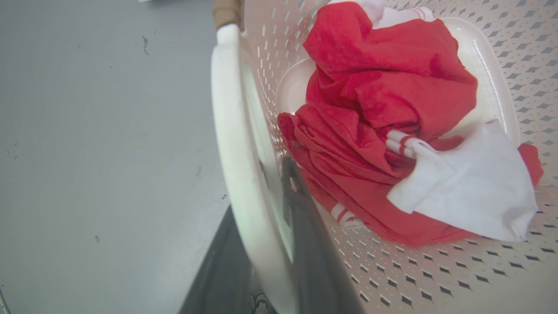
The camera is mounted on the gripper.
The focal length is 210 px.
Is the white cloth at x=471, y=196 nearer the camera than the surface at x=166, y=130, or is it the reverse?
It looks like the white cloth at x=471, y=196 is nearer.
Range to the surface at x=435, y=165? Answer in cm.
17.2cm from the camera.
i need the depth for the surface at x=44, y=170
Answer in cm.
Roughly 43.9cm.
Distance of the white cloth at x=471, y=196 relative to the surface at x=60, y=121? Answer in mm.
My estimate is 707mm.
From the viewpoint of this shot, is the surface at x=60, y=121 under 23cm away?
no
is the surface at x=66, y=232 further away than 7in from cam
yes
